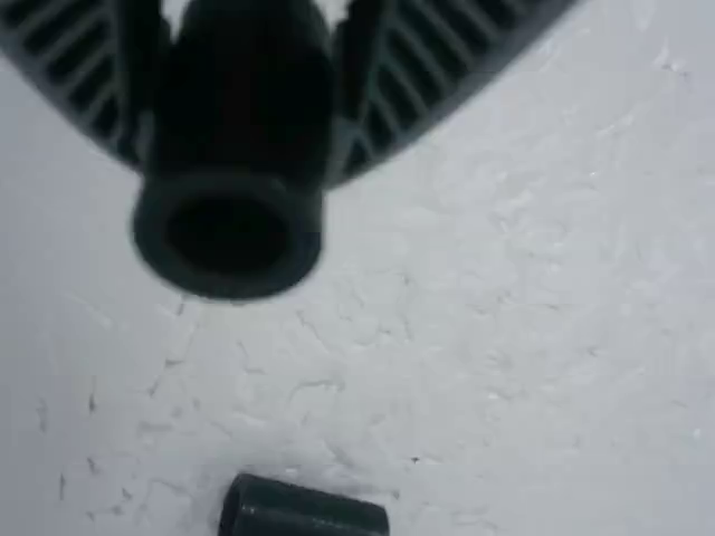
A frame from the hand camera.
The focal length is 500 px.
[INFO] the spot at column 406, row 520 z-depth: 8.1 inches.
